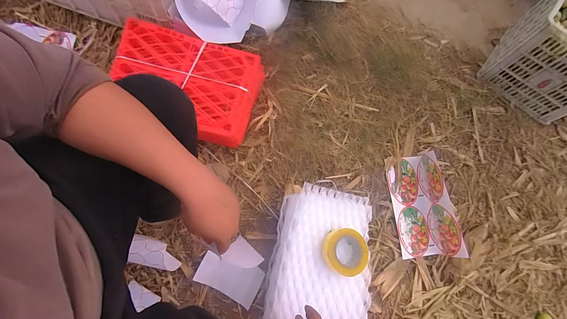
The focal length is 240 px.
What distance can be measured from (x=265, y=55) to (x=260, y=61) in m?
0.06

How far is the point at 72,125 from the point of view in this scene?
29.1 cm

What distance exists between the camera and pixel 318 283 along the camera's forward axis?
0.67 m

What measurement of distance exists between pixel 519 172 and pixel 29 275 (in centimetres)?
125.6

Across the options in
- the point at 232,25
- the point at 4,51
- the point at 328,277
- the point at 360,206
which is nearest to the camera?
the point at 4,51

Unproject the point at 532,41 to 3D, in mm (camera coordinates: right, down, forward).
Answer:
(811, -385, 792)

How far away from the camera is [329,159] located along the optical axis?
2.660 feet

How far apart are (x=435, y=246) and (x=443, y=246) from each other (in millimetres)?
24

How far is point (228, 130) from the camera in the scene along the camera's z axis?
0.70 m

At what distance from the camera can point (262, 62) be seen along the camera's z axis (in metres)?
0.83

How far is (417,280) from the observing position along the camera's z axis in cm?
78.5

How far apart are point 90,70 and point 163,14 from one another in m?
0.57

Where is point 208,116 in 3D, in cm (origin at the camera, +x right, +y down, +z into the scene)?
(-21.4, -12.2, 69.6)

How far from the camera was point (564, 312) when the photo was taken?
0.80 metres

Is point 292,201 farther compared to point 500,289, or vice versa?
point 500,289

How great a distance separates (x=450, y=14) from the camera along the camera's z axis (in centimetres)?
108.0

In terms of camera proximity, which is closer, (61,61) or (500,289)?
(61,61)

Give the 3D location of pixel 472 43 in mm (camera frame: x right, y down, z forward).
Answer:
(824, -506, 1059)

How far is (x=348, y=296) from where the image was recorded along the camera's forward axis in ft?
2.19

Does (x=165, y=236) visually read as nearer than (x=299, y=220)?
No

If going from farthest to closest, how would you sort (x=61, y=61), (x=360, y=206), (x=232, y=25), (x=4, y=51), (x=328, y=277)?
(x=232, y=25) > (x=360, y=206) > (x=328, y=277) > (x=61, y=61) > (x=4, y=51)

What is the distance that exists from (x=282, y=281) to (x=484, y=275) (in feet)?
2.29

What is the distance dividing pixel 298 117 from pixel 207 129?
0.31 metres
